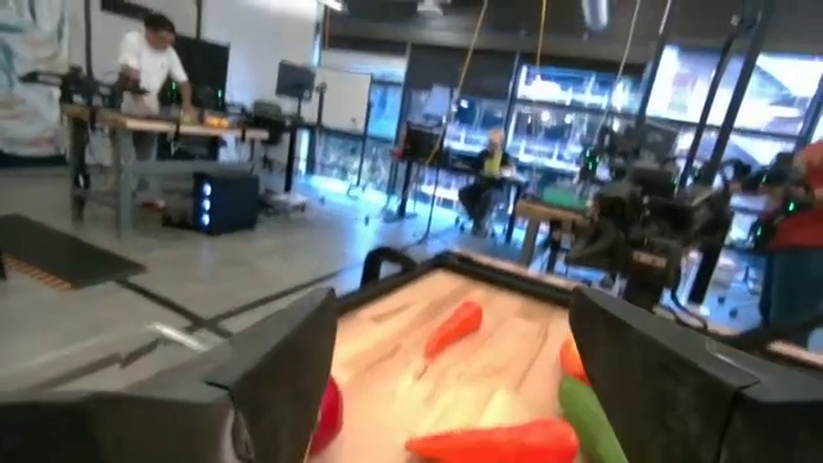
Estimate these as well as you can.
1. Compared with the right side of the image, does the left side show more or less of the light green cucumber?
less
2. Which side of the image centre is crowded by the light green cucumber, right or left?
right
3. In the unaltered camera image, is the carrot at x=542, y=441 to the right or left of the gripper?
right
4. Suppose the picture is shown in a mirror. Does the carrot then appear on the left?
yes
